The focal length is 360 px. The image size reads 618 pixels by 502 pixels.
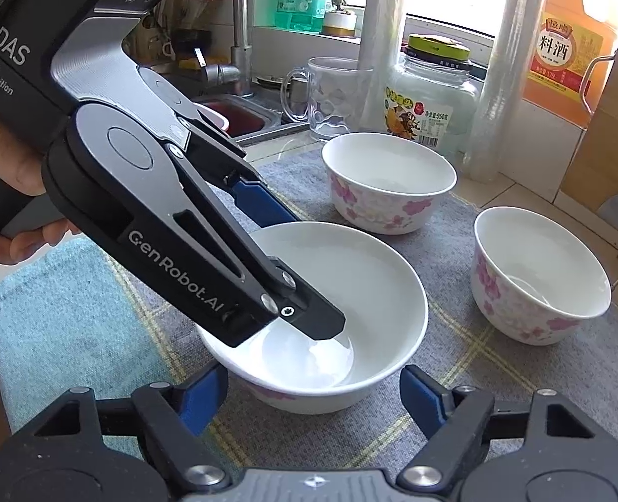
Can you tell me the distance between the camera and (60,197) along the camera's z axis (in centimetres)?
7.9

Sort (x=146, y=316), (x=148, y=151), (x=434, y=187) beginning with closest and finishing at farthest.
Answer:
(x=148, y=151) → (x=146, y=316) → (x=434, y=187)

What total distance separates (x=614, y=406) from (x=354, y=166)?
0.294 meters

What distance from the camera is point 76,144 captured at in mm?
77

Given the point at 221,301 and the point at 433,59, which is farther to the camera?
the point at 433,59

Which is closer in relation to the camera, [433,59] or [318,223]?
[318,223]

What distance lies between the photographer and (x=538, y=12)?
0.266 m

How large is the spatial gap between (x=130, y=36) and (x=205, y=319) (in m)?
1.209

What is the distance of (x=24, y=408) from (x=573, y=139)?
560 millimetres

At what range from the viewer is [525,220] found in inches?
9.81

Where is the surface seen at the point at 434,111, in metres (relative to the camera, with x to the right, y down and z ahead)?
(0.136, -0.155, 0.369)

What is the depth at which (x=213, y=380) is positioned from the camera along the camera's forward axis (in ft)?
0.378

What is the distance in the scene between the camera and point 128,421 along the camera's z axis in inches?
3.08

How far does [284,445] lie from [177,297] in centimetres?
10.8

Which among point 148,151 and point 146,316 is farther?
point 146,316

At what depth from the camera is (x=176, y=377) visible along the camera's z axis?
0.597 ft

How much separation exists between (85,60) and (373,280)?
0.524 feet

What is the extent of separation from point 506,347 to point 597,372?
3.30 inches

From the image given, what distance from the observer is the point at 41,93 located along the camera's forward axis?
81 millimetres

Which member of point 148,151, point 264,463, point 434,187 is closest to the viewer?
point 148,151

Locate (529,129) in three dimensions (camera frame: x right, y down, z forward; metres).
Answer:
(0.269, -0.156, 0.378)

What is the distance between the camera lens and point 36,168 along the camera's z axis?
0.095 m

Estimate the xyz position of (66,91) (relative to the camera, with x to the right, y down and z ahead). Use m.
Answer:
(-0.072, -0.049, 0.085)
